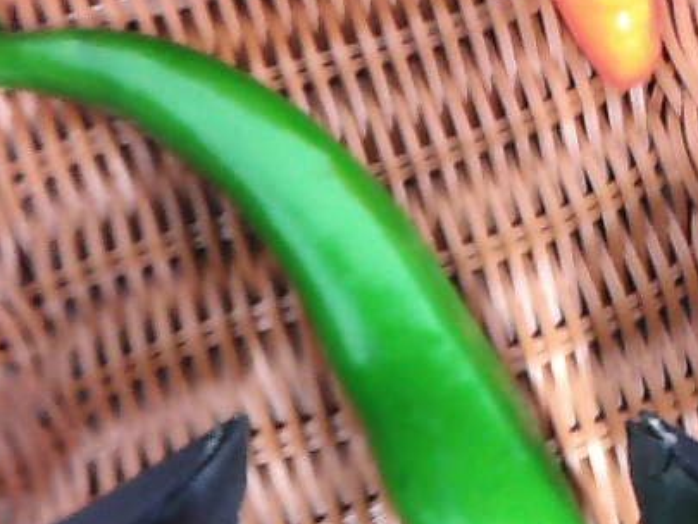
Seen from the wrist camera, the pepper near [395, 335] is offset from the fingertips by seven millimetres left.
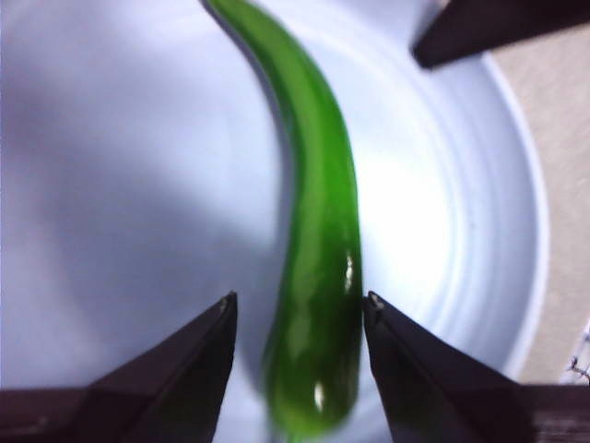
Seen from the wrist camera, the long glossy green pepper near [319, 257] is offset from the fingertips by seven millimetres right.
